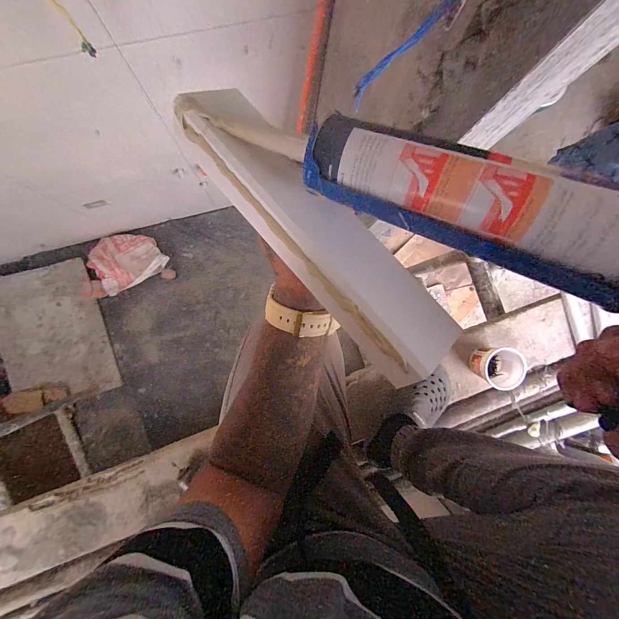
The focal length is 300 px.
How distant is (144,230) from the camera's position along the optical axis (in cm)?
191.5

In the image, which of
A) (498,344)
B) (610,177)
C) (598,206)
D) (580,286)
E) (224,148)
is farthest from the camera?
(610,177)

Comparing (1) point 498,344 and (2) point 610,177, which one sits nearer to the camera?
(1) point 498,344

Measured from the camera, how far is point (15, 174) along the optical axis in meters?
1.283

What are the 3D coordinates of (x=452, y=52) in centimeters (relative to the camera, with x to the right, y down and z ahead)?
(22.4, -40.1, 46.4)

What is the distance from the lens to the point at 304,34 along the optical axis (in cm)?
85.4

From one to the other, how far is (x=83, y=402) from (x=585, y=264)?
2.272m

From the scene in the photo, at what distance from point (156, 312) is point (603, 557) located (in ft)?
6.761

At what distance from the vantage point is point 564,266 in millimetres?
156

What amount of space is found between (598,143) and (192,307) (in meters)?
2.137

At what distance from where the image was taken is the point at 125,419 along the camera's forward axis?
189.7 cm

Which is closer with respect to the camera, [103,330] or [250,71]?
[250,71]

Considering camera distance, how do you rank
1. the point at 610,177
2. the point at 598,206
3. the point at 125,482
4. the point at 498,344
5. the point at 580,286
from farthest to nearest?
the point at 610,177, the point at 498,344, the point at 125,482, the point at 580,286, the point at 598,206

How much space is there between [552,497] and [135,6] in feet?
4.002

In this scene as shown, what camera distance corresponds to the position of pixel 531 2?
346 mm

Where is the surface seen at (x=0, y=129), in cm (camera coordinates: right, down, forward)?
(-117.4, -68.6, 112.9)

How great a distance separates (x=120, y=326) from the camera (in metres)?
1.829

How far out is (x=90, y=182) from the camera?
4.940ft

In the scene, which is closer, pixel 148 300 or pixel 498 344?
pixel 498 344

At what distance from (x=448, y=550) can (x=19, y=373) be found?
7.704ft

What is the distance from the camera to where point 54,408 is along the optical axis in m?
1.667

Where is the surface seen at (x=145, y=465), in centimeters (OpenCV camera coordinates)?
(-38.4, 36.6, 69.6)

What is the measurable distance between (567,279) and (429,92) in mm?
530
